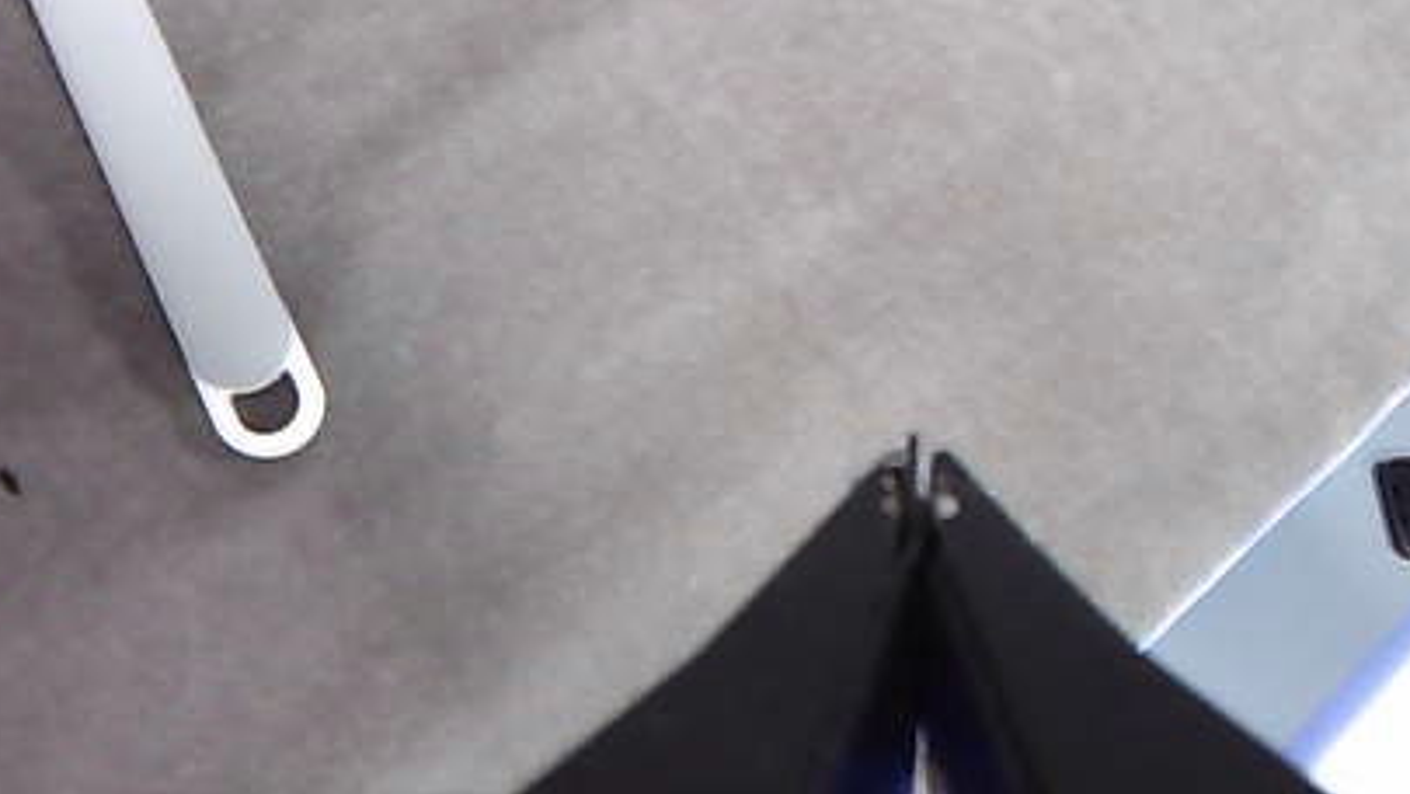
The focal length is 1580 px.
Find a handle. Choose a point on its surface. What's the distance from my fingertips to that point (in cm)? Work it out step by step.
Where the fingertips would meet: at (916, 506), depth ~ 13.3 cm
Handle: at (99, 26), depth ~ 29.0 cm
Forward = object depth - fingertip depth = 29.0 - 13.3 = 15.7 cm
Right of the fingertips ~ -14.9 cm
Down from the fingertips ~ -5.6 cm
Straight-line distance = sqrt(forward**2 + right**2 + down**2) = sqrt(15.7**2 + (-14.9)**2 + (-5.6)**2) = 22.4 cm
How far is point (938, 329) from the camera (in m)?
0.347
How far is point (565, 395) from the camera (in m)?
0.310
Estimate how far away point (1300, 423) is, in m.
0.372
